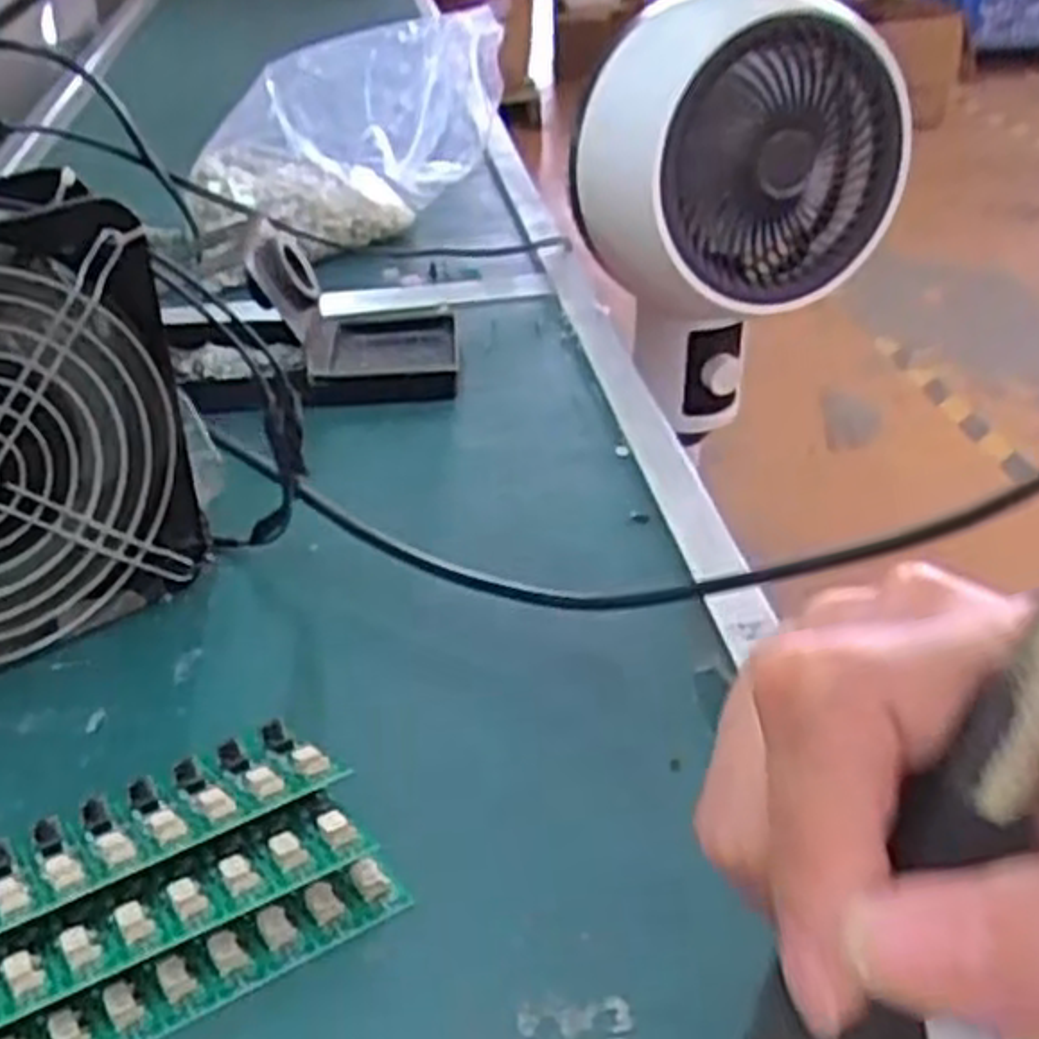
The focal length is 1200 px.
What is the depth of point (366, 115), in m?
0.688
